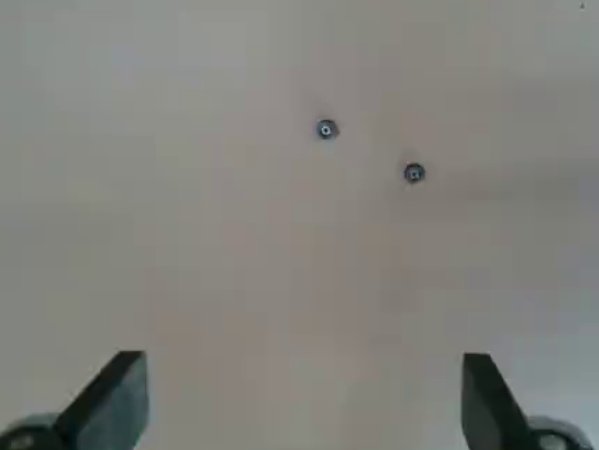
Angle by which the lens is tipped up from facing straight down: 18 degrees
